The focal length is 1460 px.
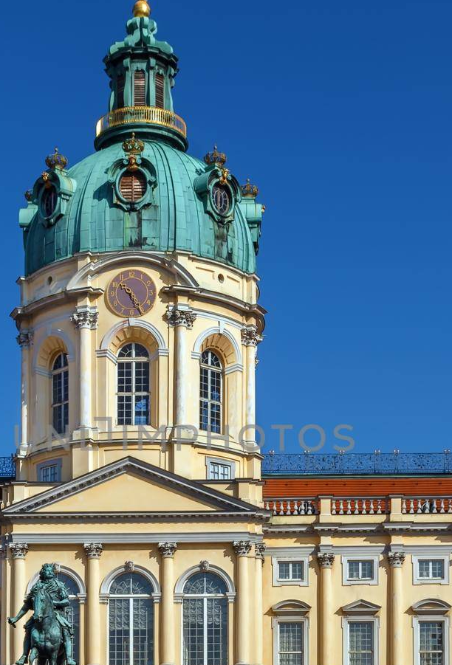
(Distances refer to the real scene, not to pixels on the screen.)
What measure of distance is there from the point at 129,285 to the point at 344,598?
17077mm

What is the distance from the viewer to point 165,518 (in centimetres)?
6115

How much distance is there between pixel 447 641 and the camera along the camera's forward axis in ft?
208

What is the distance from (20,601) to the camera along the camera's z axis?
60.5 meters

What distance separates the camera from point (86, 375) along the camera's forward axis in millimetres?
65800

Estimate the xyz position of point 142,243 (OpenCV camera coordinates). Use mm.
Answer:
(-3808, -4048, 67109)

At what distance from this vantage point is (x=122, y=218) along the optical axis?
2656 inches

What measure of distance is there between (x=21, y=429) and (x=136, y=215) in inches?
452

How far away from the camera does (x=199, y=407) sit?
66.9 metres

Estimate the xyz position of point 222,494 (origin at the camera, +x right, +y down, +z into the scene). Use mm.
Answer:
(-134, 6792, 61044)

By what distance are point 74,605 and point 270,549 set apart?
30.4 ft

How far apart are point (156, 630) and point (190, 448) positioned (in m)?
8.74

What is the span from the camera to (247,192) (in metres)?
73.1

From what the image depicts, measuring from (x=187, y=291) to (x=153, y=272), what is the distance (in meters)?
1.80

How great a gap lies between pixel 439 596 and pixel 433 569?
1218 mm

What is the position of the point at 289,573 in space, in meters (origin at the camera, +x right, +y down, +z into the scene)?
(2.81, 10.67, 64.28)

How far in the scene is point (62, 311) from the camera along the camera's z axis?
67.5 meters

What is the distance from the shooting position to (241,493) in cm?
6241
